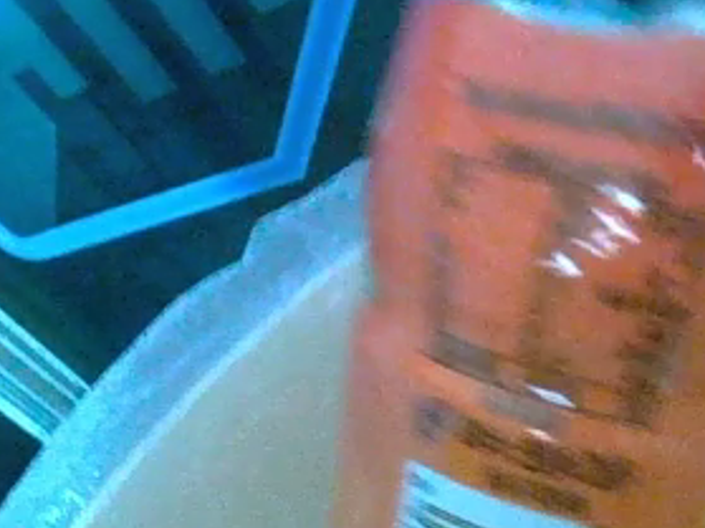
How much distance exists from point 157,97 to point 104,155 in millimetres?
58

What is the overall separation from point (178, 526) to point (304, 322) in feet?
0.112

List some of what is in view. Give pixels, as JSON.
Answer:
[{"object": "orange-labelled bottle", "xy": [572, 413]}]

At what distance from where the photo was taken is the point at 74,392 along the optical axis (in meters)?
0.708

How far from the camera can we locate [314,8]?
16.94 inches

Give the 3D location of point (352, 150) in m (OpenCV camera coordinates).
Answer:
(0.000, -0.055, 0.484)

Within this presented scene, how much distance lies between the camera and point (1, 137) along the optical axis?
1.762 ft

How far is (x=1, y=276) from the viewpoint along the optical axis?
2.080 feet

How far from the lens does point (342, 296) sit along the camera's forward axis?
0.143 metres

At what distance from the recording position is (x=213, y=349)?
0.142 meters

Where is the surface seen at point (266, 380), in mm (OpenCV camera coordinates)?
(-12, 17, 141)

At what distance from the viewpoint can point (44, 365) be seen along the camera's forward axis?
688 mm

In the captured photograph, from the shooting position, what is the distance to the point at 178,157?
51.7cm

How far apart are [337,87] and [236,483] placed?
33.6cm

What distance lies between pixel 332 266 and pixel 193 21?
33.3 cm

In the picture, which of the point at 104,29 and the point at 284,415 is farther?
the point at 104,29
